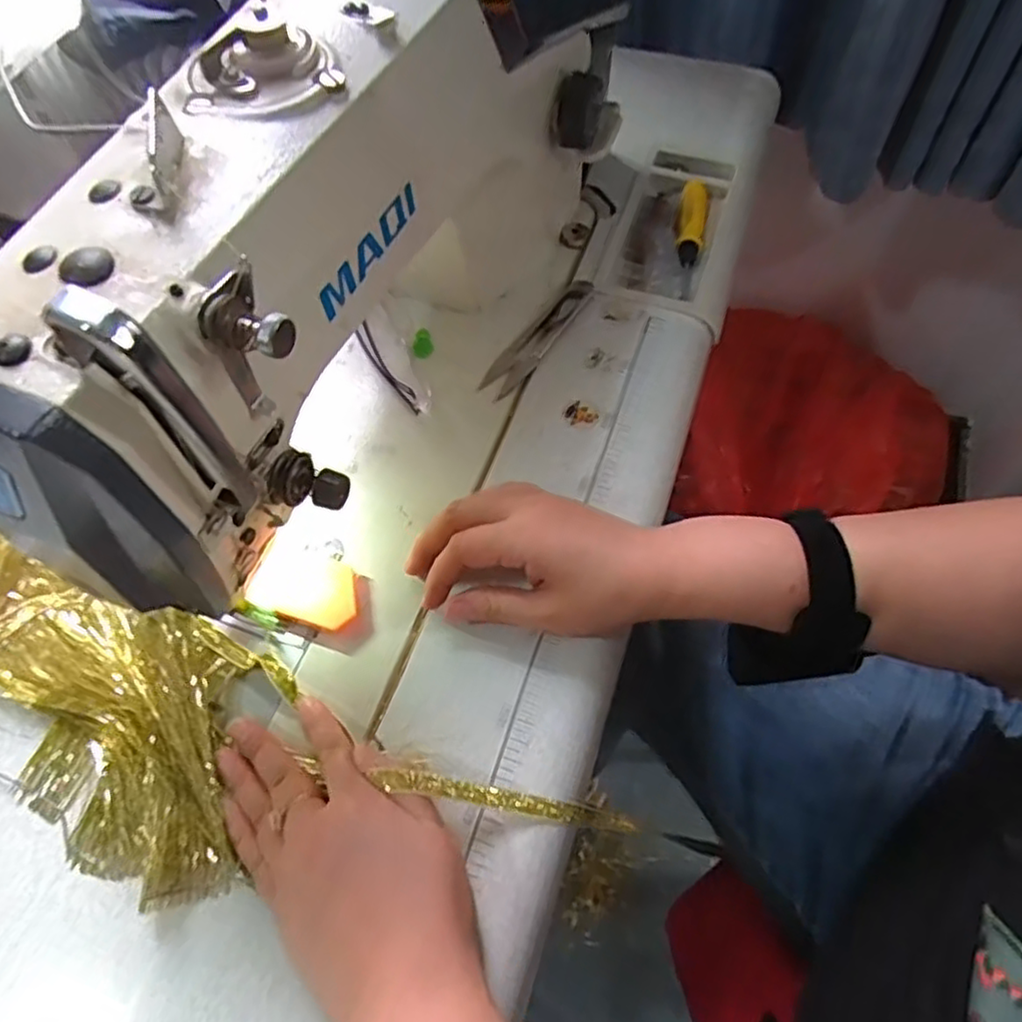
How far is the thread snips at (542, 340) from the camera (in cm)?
49.1
